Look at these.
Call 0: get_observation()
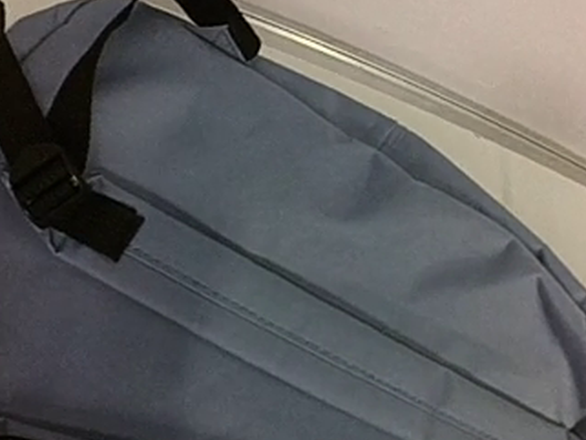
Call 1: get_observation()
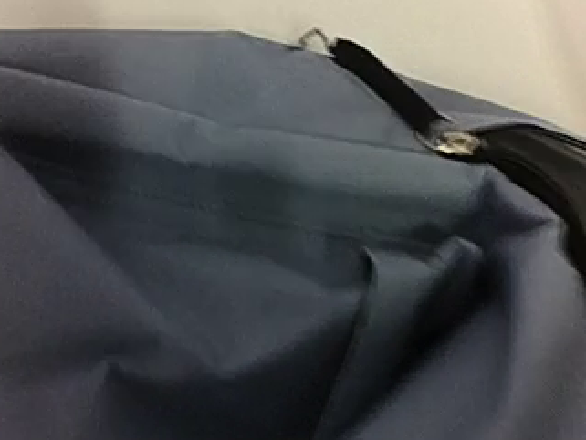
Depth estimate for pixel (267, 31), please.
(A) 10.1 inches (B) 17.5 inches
A
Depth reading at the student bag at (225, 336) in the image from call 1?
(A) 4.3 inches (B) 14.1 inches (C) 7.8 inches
C
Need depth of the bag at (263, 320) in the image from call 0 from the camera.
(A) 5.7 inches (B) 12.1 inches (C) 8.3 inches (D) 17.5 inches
B
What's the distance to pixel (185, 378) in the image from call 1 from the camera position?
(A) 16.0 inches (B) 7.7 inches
B
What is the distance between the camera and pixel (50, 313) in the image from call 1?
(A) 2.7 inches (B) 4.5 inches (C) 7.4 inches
C
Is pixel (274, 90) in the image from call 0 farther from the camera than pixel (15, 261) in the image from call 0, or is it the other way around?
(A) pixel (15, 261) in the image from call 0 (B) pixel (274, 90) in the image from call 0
B
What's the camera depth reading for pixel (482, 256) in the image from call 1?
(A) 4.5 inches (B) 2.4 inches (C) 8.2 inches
C
